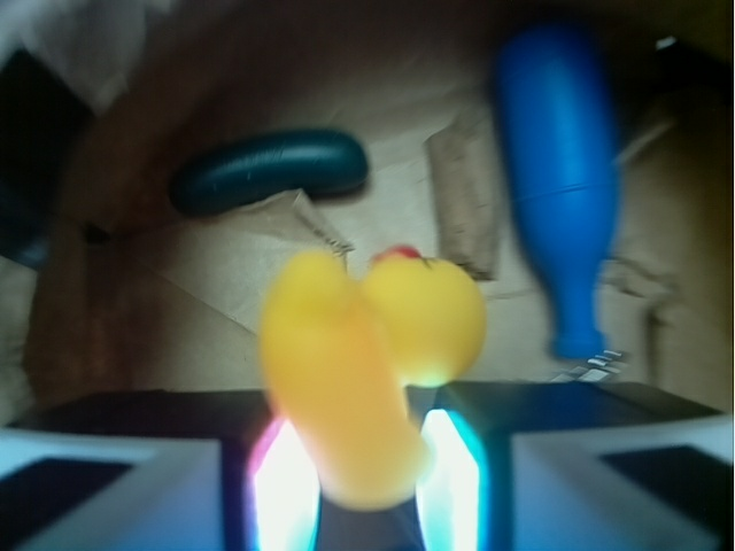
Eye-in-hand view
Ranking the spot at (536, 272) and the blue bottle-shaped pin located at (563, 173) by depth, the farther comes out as the spot at (536, 272).
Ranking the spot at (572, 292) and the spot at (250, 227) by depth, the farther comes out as the spot at (250, 227).
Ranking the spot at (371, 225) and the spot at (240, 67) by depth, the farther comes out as the spot at (371, 225).
